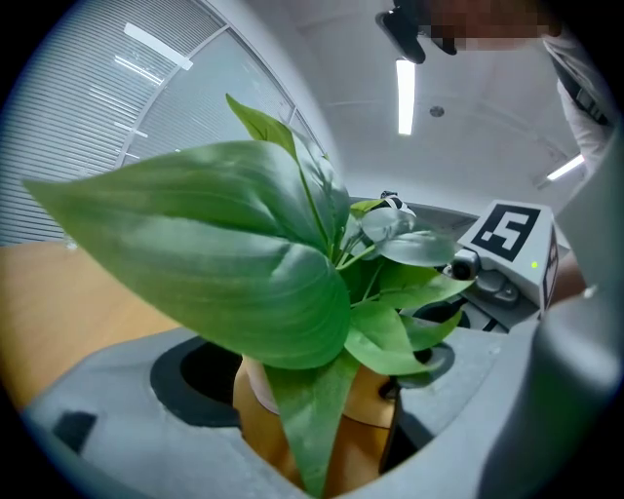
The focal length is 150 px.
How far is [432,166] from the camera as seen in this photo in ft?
7.969

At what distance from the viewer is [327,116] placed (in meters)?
2.064

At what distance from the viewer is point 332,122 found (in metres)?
2.272

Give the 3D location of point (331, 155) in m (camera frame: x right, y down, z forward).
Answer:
(0.334, -1.711, 2.487)

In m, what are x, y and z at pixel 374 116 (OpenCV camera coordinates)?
(1.063, -2.252, 1.935)

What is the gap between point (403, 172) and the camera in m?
2.734

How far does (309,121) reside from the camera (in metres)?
1.684

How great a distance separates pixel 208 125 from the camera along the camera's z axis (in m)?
0.667

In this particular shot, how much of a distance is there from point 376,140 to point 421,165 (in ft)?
3.732

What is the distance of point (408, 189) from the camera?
2710 mm

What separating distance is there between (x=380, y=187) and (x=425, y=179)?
40.09 inches

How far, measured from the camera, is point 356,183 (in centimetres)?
315.7

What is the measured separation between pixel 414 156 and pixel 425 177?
20.23 inches

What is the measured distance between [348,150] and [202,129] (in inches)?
126.37
